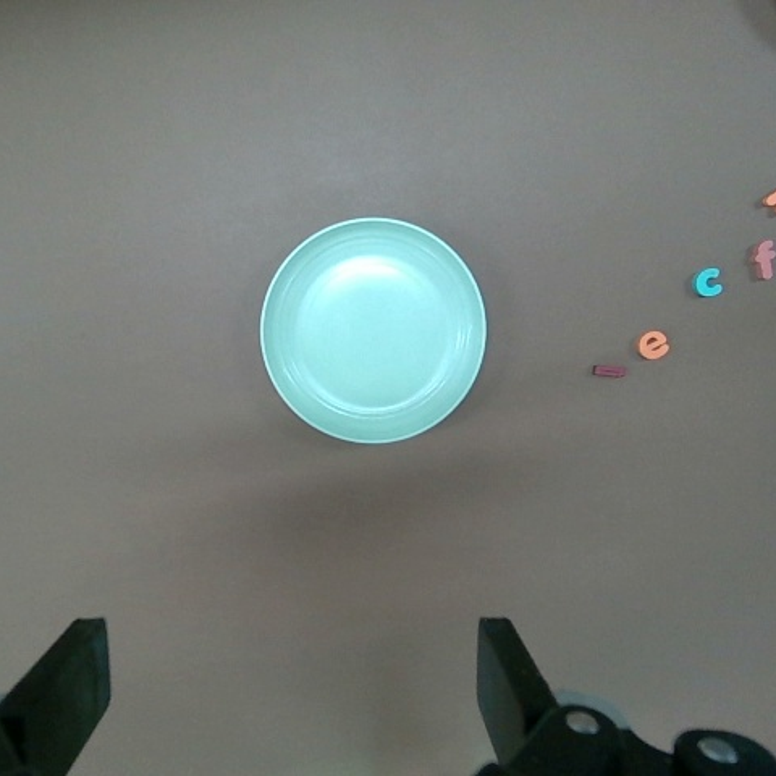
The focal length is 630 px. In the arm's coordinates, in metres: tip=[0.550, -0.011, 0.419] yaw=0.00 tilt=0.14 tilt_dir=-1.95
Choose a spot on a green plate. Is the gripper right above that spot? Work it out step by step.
Green plate: pixel (374, 330)
Spot straight below the gripper: (346, 366)
Error right in the image ≈ 0.026 m
Error up in the image ≈ 0.031 m
Image right, in the arm's axes = (cos(yaw), sin(yaw)) = (cos(0.00), sin(0.00)) = (1.000, 0.000)
Image up, in the arm's axes = (-sin(yaw), cos(yaw)) = (0.000, 1.000)
Move = error right × image right + error up × image up = 0.026 × (1.000, 0.000) + 0.031 × (0.000, 1.000) = (0.026, 0.031) m
Goal = tip + move = (0.550, -0.011) + (0.026, 0.031) = (0.576, 0.020) m
Length of the move = √(0.026² + 0.031²) = 0.040 m
Lined up (within 0.02 m)? 0.040 ≥ 0.02, so no
